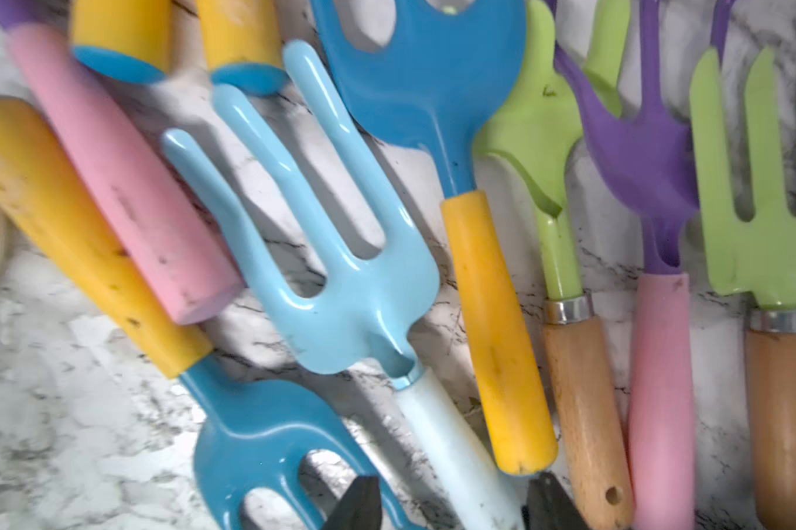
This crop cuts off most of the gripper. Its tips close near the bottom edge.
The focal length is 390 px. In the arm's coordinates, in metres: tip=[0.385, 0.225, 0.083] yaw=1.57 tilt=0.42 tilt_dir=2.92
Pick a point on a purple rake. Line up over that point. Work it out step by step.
Purple rake: at (642, 168)
Where the gripper would land: (442, 408)
Offset right in the picture ≈ 0.077 m
Offset up in the picture ≈ 0.088 m
Picture right, in the arm's axes = (cos(yaw), sin(yaw)) = (cos(1.57), sin(1.57)) = (0.001, 1.000)
Picture up, in the arm's axes = (-sin(yaw), cos(yaw)) = (-1.000, 0.001)
Move = offset right * picture right + offset up * picture up = 0.077 * (0.001, 1.000) + 0.088 * (-1.000, 0.001) = (-0.088, 0.077) m
Goal = tip + move = (0.385, 0.225) + (-0.088, 0.077) = (0.297, 0.302) m
Distance to move = sqrt((-0.088)^2 + 0.077^2) = 0.117 m
Lined up before moving (within 0.02 m)? 0.117 >= 0.02, so no
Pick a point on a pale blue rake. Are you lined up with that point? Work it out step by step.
Pale blue rake: at (356, 302)
Where the gripper would land: (442, 408)
Offset right in the picture ≈ -0.033 m
Offset up in the picture ≈ 0.038 m
Picture right, in the arm's axes = (cos(yaw), sin(yaw)) = (cos(1.57), sin(1.57)) = (0.001, 1.000)
Picture up, in the arm's axes = (-sin(yaw), cos(yaw)) = (-1.000, 0.001)
Move = offset right * picture right + offset up * picture up = -0.033 * (0.001, 1.000) + 0.038 * (-1.000, 0.001) = (-0.038, -0.033) m
Goal = tip + move = (0.385, 0.225) + (-0.038, -0.033) = (0.347, 0.192) m
Distance to move = sqrt((-0.038)^2 + (-0.033)^2) = 0.050 m
Lined up (within 0.02 m)? 0.050 >= 0.02, so no
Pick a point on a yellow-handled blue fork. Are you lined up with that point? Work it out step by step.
Yellow-handled blue fork: at (489, 313)
Where the gripper would land: (442, 408)
Offset right in the picture ≈ 0.017 m
Offset up in the picture ≈ 0.035 m
Picture right, in the arm's axes = (cos(yaw), sin(yaw)) = (cos(1.57), sin(1.57)) = (0.001, 1.000)
Picture up, in the arm's axes = (-sin(yaw), cos(yaw)) = (-1.000, 0.001)
Move = offset right * picture right + offset up * picture up = 0.017 * (0.001, 1.000) + 0.035 * (-1.000, 0.001) = (-0.035, 0.017) m
Goal = tip + move = (0.385, 0.225) + (-0.035, 0.017) = (0.350, 0.242) m
Distance to move = sqrt((-0.035)^2 + 0.017^2) = 0.039 m
Lined up (within 0.02 m)? 0.039 >= 0.02, so no
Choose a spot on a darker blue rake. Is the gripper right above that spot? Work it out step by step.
Darker blue rake: at (265, 454)
Where the gripper would land: (442, 408)
Offset right in the picture ≈ -0.069 m
Offset up in the picture ≈ -0.018 m
Picture right, in the arm's axes = (cos(yaw), sin(yaw)) = (cos(1.57), sin(1.57)) = (0.001, 1.000)
Picture up, in the arm's axes = (-sin(yaw), cos(yaw)) = (-1.000, 0.001)
Move = offset right * picture right + offset up * picture up = -0.069 * (0.001, 1.000) + (-0.018) * (-1.000, 0.001) = (0.018, -0.069) m
Goal = tip + move = (0.385, 0.225) + (0.018, -0.069) = (0.403, 0.156) m
Distance to move = sqrt(0.018^2 + (-0.069)^2) = 0.071 m
Lined up (within 0.02 m)? 0.071 >= 0.02, so no
